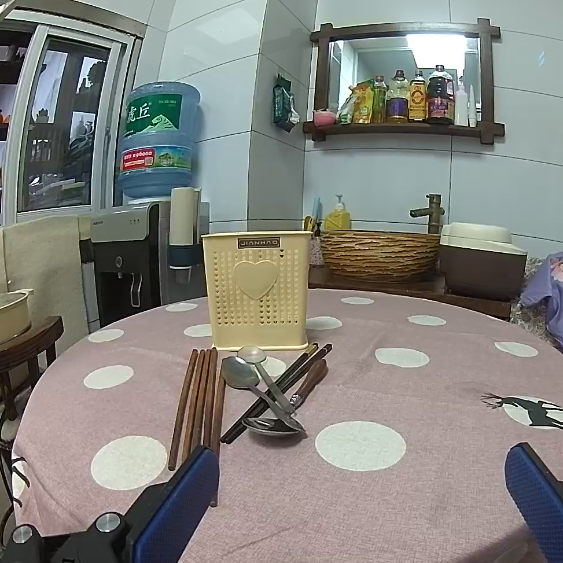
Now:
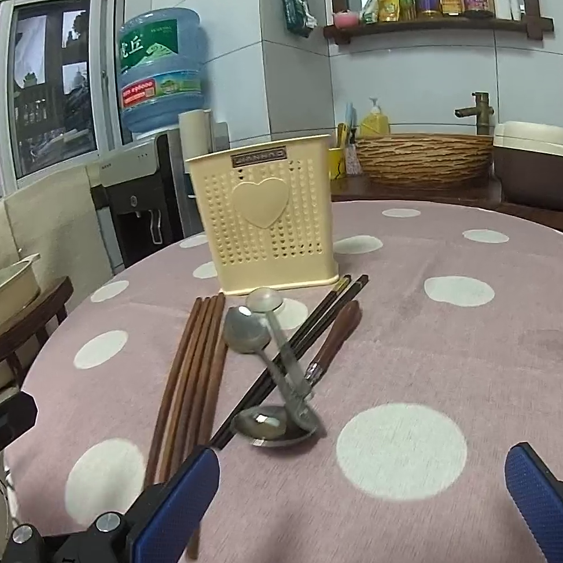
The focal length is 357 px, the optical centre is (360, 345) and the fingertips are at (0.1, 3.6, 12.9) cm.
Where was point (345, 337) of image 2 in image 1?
[316, 383]
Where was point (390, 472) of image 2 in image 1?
[353, 456]
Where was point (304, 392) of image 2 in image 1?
[290, 411]
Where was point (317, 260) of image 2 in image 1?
[293, 329]
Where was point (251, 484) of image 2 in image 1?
[255, 462]
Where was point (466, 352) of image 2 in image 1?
[405, 394]
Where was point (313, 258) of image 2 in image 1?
[290, 327]
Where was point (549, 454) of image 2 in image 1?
[466, 449]
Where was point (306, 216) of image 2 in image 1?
[288, 294]
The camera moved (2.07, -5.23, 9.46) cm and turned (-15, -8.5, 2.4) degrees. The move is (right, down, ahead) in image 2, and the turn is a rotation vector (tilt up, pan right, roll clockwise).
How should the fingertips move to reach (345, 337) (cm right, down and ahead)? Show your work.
In image 1: (316, 383)
Lens distortion: small
With the camera's turn undone = (316, 383) rotated by (15, 8.5, -2.4) degrees = (369, 290)
Shift in y = 290 - 337 = -47 px
Pixels from centre = 290 - 345 = -55 px
Depth = (focal length * move down - pixels from centre * move ahead) / shift = (357 * (-5.23) - (-55) * 9.46) / (-47) = (-1867.11 - (-520.3)) / (-47) = -1346.81 / (-47) = 28.7 cm
Right of the camera = (x - centre x) * depth / focal length = (345 - 360) * 28.7 / 357 = -1.2 cm
Down from the camera = (y - centre y) * depth / focal length = (337 - 345) * 28.7 / 357 = -0.6 cm
From the fingertips = (right, down, depth) - fingertips = (-1.2, -0.6, 28.7) - (0.1, 3.6, 12.9) = (-1.3, -4.2, 15.8) cm
Between the fingers? no
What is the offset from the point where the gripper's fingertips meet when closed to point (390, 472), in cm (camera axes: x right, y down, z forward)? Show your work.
In image 1: (353, 456)
Lens distortion: small
With the camera's turn undone = (353, 456) rotated by (15, 8.5, -2.4) degrees = (408, 359)
Shift in y = 359 - 472 = -113 px
Pixels from centre = 359 - 345 = 14 px
Depth = (focal length * move down - pixels from centre * move ahead) / shift = (357 * (-5.23) - 14 * 9.46) / (-113) = (-1867.11 - 132.44) / (-113) = -1999.55 / (-113) = 17.7 cm
Right of the camera ≈ 1.5 cm
Down from the camera ≈ 6.6 cm
From the fingertips = (right, down, depth) - fingertips = (1.5, 6.6, 17.7) - (0.1, 3.6, 12.9) = (1.4, 3.0, 4.8) cm
Between the fingers? no
